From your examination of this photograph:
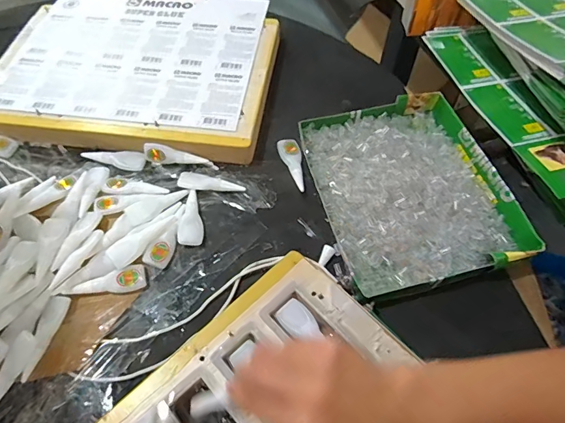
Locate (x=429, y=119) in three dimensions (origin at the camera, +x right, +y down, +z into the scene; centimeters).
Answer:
(21.2, -13.3, 59.2)

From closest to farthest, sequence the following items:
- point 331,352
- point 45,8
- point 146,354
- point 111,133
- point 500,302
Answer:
point 331,352 → point 146,354 → point 500,302 → point 111,133 → point 45,8

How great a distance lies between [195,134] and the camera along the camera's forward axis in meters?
0.528

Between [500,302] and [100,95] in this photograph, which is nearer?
[500,302]

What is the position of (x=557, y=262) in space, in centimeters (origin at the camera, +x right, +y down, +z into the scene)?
(79.3, 14.8, 120.0)

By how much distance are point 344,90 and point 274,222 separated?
10.13 inches

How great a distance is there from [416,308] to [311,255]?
0.417 ft

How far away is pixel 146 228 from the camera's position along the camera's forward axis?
1.552 feet

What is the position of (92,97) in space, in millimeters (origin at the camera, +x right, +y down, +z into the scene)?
(-269, -162, 559)

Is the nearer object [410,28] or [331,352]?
[331,352]

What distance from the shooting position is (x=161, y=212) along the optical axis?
1.616 ft

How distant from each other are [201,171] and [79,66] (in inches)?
10.50

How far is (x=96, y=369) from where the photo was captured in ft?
1.330

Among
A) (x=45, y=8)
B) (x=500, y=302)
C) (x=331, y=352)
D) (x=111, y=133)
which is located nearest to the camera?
(x=331, y=352)

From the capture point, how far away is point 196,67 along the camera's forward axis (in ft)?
1.946

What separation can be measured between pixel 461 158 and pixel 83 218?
0.483m

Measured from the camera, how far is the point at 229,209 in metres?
0.510

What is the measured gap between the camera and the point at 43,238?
0.447m

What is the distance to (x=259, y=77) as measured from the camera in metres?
0.580

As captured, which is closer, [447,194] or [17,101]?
[447,194]

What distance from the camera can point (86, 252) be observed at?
449 mm

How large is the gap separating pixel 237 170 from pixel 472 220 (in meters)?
0.297

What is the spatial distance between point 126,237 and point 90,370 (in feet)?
0.480
